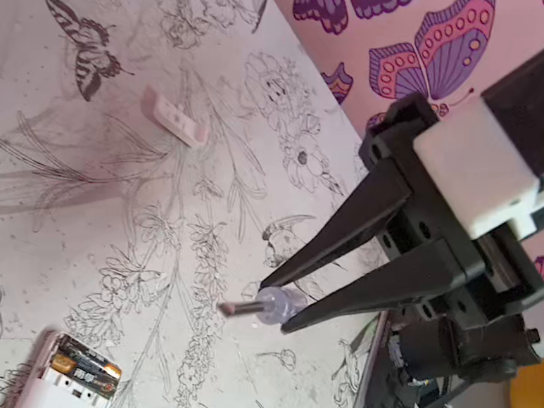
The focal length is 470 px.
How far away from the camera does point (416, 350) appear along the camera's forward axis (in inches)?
21.50

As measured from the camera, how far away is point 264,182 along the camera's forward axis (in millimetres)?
520

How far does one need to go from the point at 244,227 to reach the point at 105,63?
18.4 centimetres

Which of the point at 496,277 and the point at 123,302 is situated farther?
the point at 123,302

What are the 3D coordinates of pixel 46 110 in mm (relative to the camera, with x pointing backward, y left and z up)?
(-344, 168, 64)

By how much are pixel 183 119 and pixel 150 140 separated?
53mm

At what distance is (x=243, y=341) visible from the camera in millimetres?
403

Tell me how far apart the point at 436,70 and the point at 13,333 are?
650 millimetres

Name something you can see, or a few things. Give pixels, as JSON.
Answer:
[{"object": "clear-handled flat screwdriver", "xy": [260, 311]}]

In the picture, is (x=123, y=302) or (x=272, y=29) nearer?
(x=123, y=302)

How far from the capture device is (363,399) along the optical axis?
19.82 inches

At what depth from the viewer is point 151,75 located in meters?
0.447

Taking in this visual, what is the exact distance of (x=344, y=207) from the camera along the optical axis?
0.226 m

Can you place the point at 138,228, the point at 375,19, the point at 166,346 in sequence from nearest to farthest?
the point at 166,346 < the point at 138,228 < the point at 375,19

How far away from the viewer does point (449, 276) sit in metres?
0.209

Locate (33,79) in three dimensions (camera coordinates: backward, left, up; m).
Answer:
(-0.346, 0.178, 0.086)

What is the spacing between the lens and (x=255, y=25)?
635mm

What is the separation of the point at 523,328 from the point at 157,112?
1.312ft
